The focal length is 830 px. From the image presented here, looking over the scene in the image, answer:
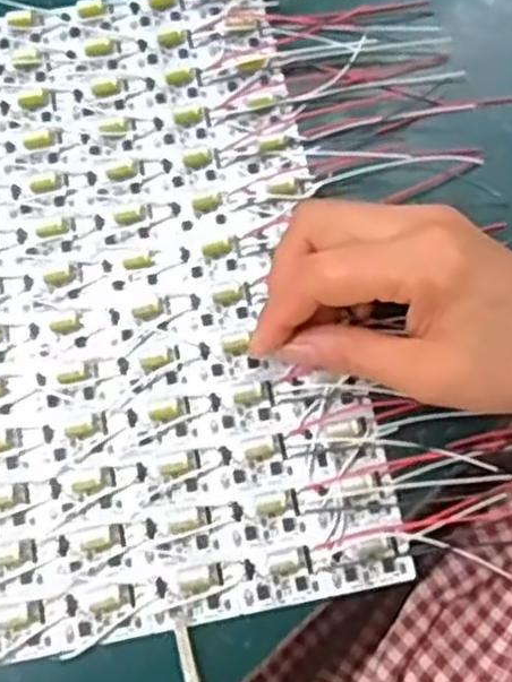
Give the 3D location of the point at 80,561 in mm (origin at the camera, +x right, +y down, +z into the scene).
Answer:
(-69, 86, 325)

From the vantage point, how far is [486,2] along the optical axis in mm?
409

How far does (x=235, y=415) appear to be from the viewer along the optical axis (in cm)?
34.5

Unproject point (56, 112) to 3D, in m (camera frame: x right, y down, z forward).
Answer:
(-0.094, -0.108, 0.376)

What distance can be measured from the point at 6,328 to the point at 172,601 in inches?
5.15

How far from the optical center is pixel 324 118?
15.08 inches

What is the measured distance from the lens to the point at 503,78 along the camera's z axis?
39.2 centimetres

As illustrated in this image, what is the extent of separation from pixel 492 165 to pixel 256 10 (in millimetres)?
135

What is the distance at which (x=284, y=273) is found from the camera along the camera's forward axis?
0.324m

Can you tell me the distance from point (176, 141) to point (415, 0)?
5.52 inches

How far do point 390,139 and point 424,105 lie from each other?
25mm

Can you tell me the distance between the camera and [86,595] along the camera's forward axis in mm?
319

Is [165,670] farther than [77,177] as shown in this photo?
No

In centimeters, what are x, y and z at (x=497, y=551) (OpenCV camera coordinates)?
(11.5, 10.1, 41.6)

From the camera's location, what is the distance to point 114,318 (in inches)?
13.86

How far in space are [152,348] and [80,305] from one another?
3.7cm

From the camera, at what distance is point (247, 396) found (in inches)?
13.49

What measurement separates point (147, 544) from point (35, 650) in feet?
0.187

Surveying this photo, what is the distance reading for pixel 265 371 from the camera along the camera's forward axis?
0.351 metres
